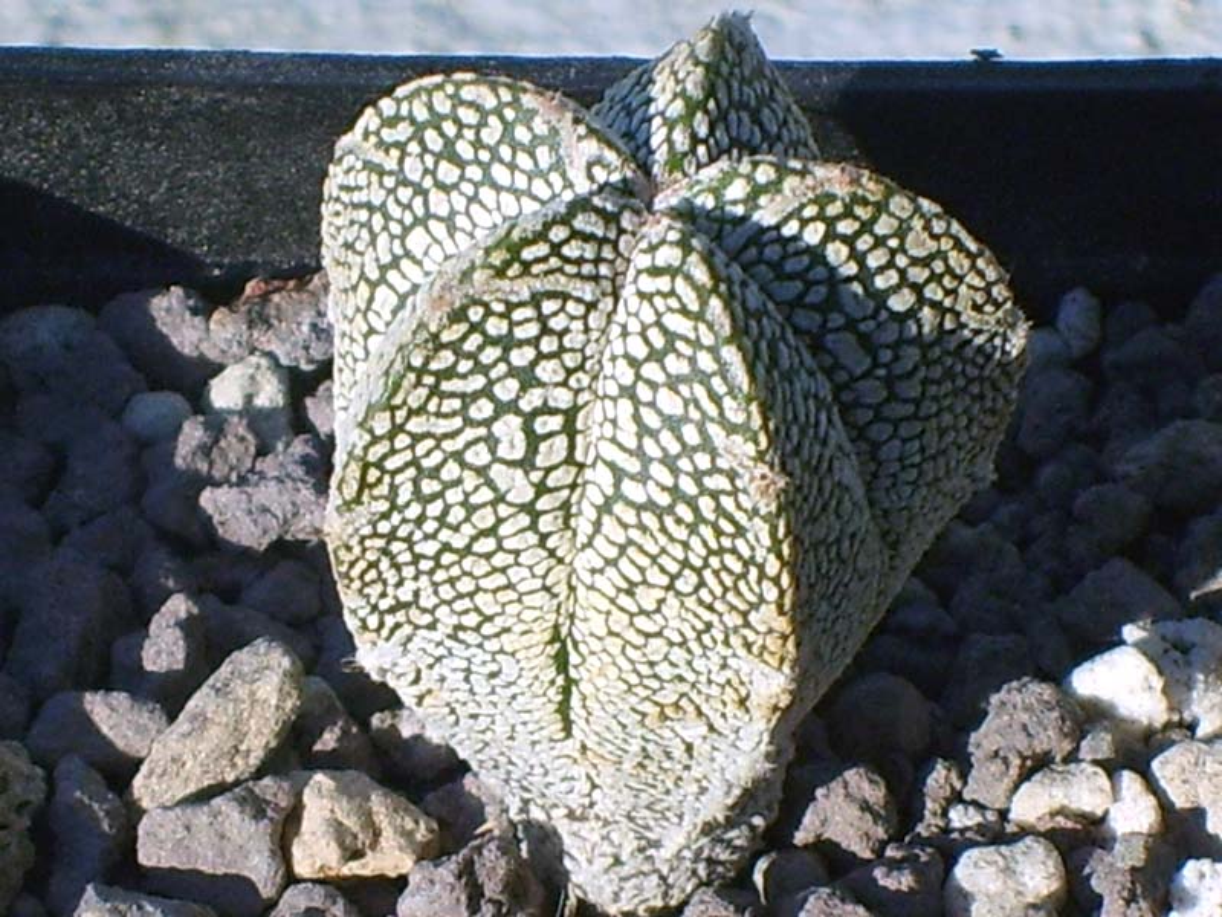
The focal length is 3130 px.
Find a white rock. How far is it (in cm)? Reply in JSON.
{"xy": [355, 829], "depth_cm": 21.8}
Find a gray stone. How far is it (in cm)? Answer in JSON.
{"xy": [223, 726], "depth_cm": 22.0}
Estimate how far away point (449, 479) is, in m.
0.190
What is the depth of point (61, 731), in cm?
22.7
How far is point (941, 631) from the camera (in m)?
0.242
